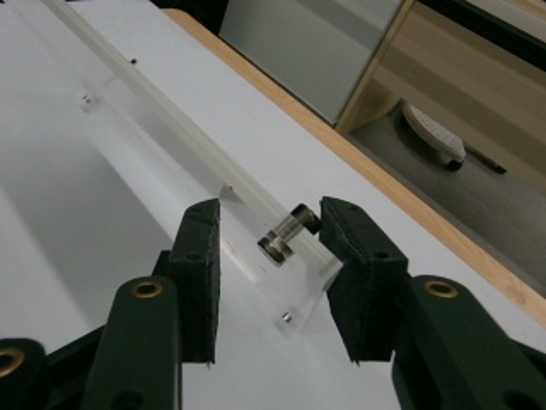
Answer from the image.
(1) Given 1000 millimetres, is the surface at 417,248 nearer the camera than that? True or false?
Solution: true
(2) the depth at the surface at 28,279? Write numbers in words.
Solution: two hundred forty-six millimetres
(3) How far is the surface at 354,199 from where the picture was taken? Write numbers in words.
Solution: four hundred thirty-three millimetres
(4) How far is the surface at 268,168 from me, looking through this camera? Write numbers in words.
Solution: four hundred seventeen millimetres
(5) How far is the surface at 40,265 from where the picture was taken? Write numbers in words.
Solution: two hundred fifty-five millimetres
